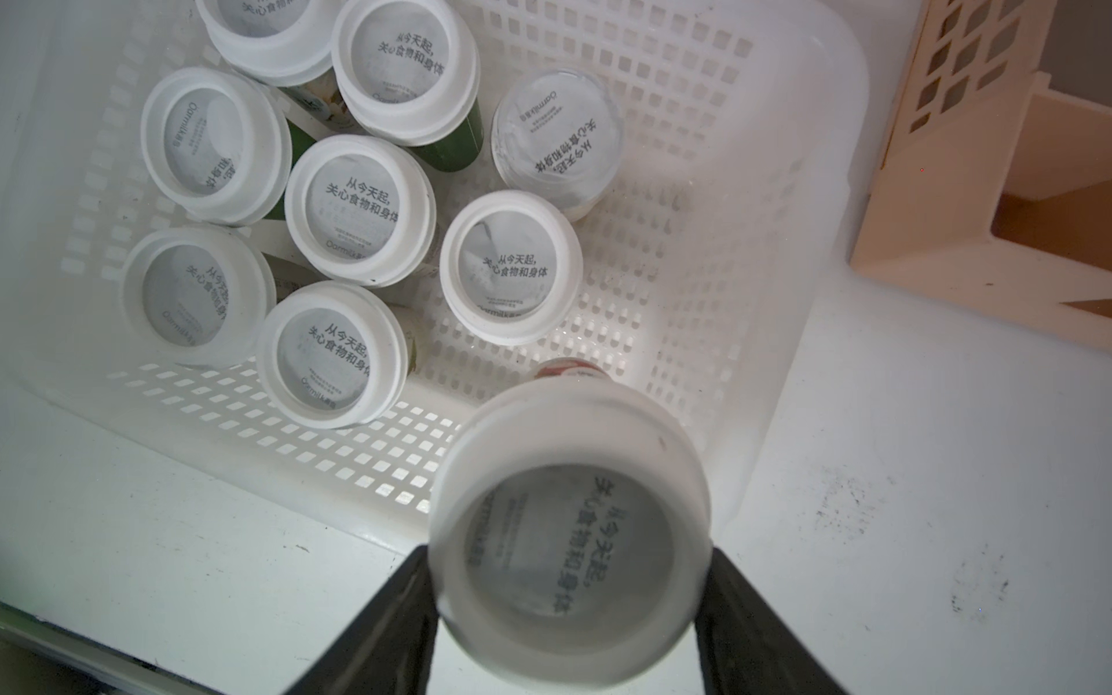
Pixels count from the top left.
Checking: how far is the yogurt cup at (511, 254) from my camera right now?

19.8 cm

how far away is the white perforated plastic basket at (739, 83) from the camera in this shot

19.7 cm

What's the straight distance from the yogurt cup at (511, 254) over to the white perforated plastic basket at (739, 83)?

14.1 cm

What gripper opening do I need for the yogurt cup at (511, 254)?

7.0 cm

